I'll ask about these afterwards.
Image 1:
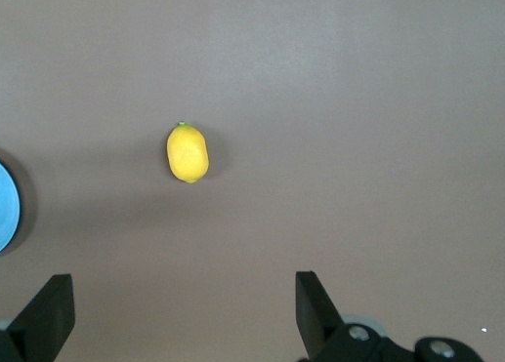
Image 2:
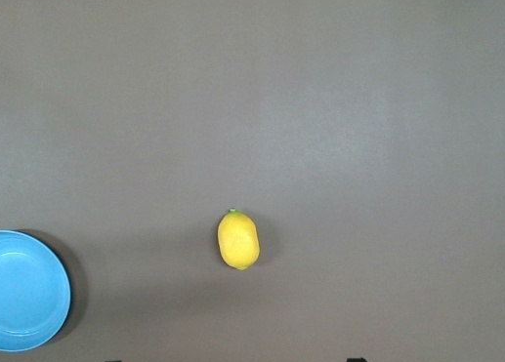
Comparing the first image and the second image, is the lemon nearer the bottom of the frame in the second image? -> Yes
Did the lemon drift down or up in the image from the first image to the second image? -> Down
